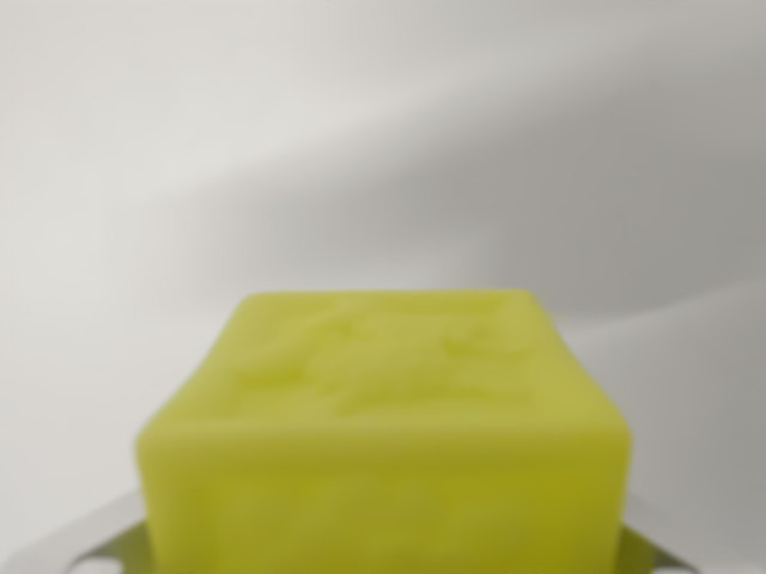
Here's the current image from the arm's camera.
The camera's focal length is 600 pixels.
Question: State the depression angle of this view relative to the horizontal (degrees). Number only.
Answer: 74

